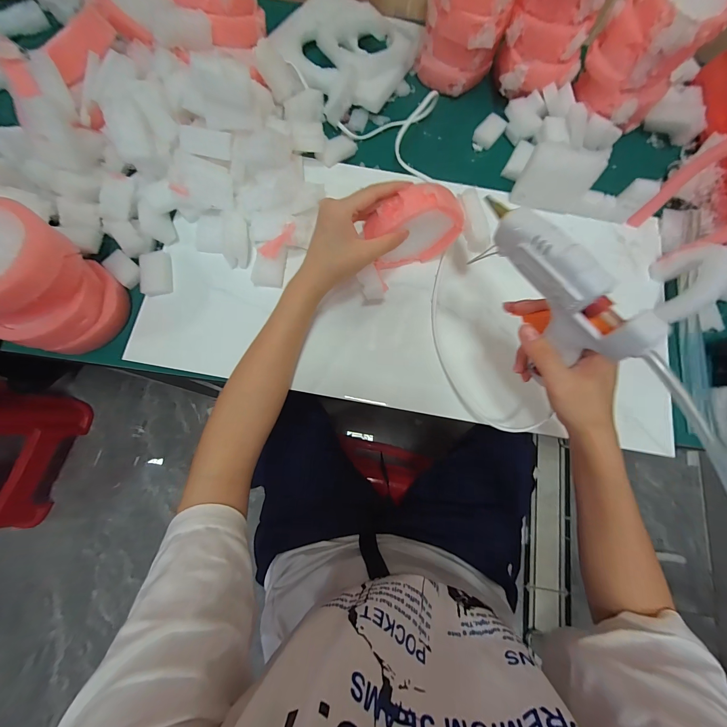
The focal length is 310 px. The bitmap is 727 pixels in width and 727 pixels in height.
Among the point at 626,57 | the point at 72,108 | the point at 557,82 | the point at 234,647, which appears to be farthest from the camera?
the point at 557,82

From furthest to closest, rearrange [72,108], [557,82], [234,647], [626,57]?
[557,82]
[626,57]
[72,108]
[234,647]

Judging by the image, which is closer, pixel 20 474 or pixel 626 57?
pixel 626 57

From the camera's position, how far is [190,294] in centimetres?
35.7

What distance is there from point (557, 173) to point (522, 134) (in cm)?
11.8

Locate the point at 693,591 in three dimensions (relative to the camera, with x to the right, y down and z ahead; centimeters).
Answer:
(101.8, 70.3, 95.8)

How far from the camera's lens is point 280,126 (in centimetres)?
32.9

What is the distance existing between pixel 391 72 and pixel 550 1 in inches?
7.39

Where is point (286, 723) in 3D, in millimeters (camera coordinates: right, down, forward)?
(-43, 204, 176)

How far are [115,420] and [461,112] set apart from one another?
1.266 metres

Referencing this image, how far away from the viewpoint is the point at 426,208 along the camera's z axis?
0.274 metres

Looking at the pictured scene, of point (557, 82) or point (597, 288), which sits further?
point (557, 82)

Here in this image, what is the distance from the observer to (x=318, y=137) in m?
0.367

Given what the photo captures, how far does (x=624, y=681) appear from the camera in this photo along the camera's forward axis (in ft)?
0.677

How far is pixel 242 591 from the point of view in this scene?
0.767ft

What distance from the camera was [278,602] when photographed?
394 millimetres

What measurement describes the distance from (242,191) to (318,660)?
44.0 cm

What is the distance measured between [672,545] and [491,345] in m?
1.223

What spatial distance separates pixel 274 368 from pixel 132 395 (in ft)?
3.366

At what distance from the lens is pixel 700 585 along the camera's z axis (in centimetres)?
96.1

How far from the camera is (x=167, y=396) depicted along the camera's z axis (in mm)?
1060

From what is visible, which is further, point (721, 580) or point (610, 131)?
point (721, 580)

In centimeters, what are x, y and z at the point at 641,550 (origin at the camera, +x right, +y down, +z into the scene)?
(23.6, 15.8, 26.4)
